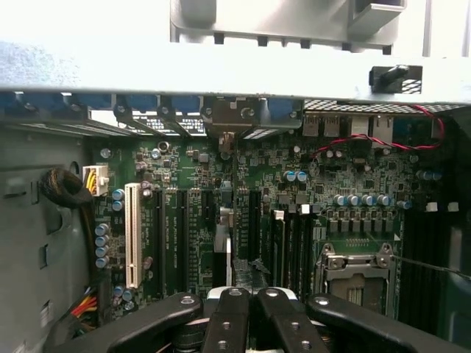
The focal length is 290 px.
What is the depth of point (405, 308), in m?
0.270
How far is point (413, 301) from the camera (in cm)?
27.0
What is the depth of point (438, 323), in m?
0.272
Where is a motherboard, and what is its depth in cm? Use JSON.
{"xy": [280, 211], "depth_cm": 23.7}
